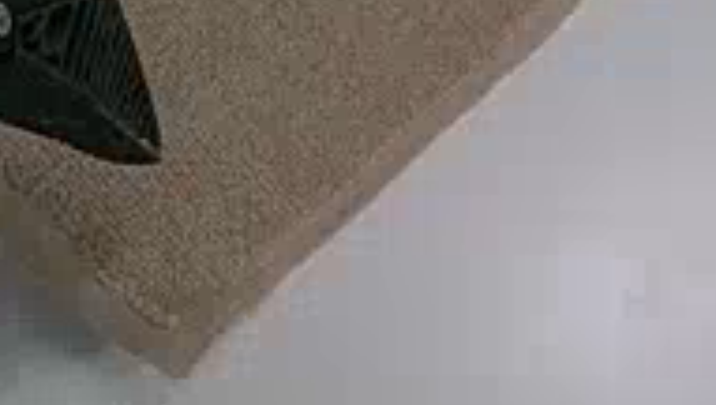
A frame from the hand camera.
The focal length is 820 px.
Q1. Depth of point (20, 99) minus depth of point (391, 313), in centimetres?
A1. About -8.6cm

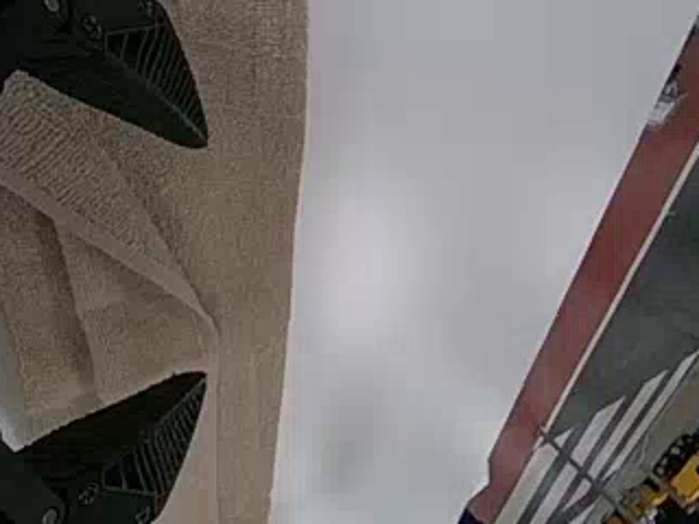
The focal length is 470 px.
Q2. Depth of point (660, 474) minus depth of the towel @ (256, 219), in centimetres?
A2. About 667.8cm

